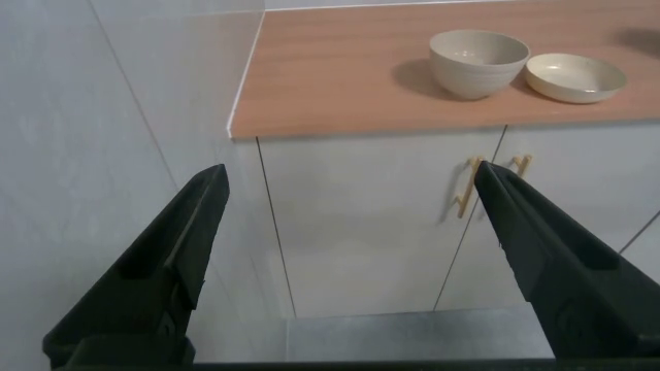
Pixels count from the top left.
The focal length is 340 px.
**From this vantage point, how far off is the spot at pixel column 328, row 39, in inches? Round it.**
27 in

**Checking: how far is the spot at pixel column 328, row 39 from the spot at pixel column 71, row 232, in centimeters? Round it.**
62 cm

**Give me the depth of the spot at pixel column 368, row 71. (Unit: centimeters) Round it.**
57 cm

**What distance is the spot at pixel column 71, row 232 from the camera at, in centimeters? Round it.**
17 cm

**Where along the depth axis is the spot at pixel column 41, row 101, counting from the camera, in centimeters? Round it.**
15 cm

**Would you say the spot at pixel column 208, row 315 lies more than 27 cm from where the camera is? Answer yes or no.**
Yes

